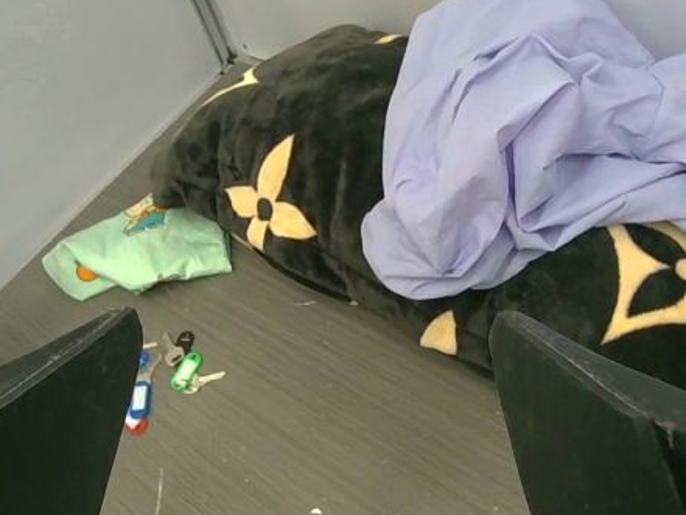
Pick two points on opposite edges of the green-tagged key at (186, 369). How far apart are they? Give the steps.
Physical size ≈ 4.9 cm
Edges: (178, 390), (194, 351)
Size in pixels = √((194 − 178)² + (390 − 351)²) = 42 px
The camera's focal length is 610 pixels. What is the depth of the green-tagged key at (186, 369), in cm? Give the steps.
Depth = focal length × physical size ÷ size in pixels = 610 × 4.9 ÷ 42 = 71.2 cm
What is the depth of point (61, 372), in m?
0.106
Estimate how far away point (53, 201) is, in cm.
96.7
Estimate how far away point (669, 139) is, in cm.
44.9
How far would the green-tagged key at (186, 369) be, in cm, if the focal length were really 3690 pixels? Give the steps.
Depth = focal length × physical size ÷ size in pixels = 3690 × 4.9 ÷ 42 = 430.5 cm
